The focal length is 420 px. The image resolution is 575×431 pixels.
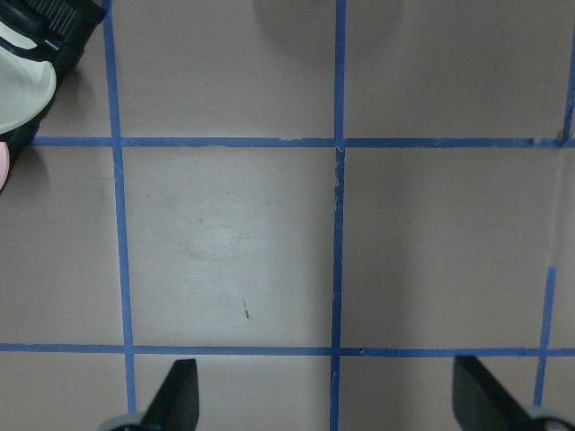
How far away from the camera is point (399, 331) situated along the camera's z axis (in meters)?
0.48

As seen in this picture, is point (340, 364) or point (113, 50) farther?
point (340, 364)

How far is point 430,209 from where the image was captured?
45.8 cm

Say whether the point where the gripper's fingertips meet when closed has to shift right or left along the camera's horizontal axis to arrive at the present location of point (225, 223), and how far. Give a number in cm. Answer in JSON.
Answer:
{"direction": "left", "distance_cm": 8.4}

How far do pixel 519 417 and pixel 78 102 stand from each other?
0.47 meters

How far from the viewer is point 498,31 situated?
427 millimetres

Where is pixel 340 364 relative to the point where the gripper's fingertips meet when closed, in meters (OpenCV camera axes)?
(0.047, 0.115, 0.329)

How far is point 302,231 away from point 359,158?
0.332ft

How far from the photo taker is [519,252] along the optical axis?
18.33 inches

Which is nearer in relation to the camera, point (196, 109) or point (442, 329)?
point (196, 109)

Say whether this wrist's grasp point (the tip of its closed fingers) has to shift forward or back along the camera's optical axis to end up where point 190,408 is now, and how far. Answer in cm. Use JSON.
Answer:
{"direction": "back", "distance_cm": 2.4}

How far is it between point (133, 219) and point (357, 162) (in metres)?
0.26

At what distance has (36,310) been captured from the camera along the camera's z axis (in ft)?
1.58

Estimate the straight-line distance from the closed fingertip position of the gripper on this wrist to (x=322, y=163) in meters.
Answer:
0.31

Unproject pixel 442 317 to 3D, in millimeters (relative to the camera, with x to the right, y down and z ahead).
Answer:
(175, 115, 479)

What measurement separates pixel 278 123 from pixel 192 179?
0.11 m

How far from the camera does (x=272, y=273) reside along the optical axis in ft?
1.55

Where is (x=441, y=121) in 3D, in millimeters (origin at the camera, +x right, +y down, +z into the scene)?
(161, -102, 443)

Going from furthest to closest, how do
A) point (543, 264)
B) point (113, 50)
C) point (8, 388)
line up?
point (8, 388), point (543, 264), point (113, 50)

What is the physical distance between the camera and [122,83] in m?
0.44

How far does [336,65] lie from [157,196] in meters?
0.24

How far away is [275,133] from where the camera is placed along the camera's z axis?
17.59 inches

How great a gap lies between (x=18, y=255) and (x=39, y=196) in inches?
2.93

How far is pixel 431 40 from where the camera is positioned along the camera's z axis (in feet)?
1.41

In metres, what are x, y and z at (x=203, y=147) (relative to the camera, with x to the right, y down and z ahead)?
(-0.093, -0.075, 0.450)

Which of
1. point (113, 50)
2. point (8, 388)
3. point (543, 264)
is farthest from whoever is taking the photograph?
point (8, 388)

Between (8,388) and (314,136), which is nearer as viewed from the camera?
(314,136)
